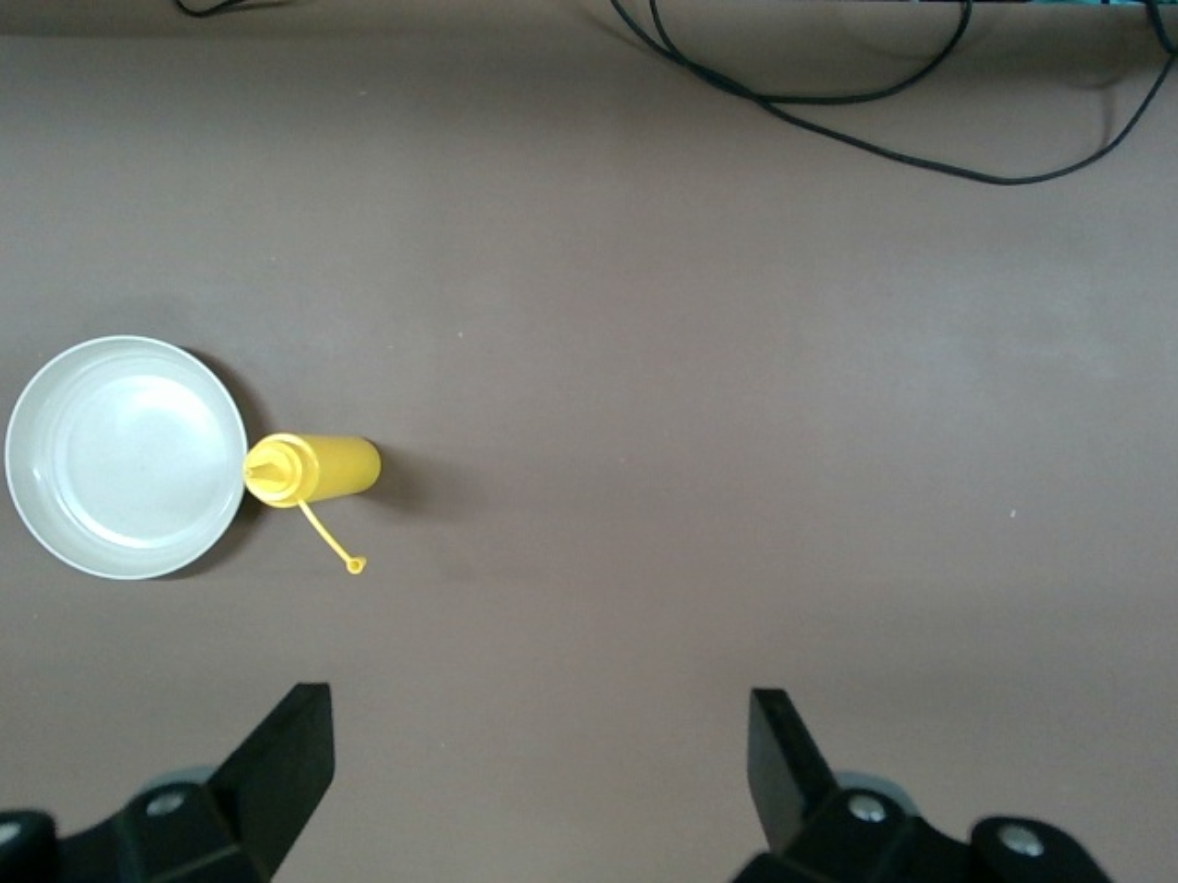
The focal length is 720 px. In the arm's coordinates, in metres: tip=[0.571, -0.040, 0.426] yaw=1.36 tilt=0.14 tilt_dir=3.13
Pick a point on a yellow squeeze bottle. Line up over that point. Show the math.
Yellow squeeze bottle: at (291, 470)
Going straight down, the gripper lands at: (590, 525)
Gap right in the image ≈ -0.183 m
Gap up in the image ≈ 0.050 m
Image right, in the arm's axes = (cos(yaw), sin(yaw)) = (cos(1.36), sin(1.36)) = (0.209, 0.978)
Image up, in the arm's axes = (-sin(yaw), cos(yaw)) = (-0.978, 0.209)
Move = gap right · image right + gap up · image up = -0.183 · (0.209, 0.978) + 0.050 · (-0.978, 0.209) = (-0.087, -0.169) m
New position = tip + move = (0.571, -0.040) + (-0.087, -0.169) = (0.484, -0.209) m
Distance to move = √((-0.087)² + (-0.169)²) = 0.190 m
Lined up to begin with (within 0.02 m)? 0.190 ≥ 0.02, so no
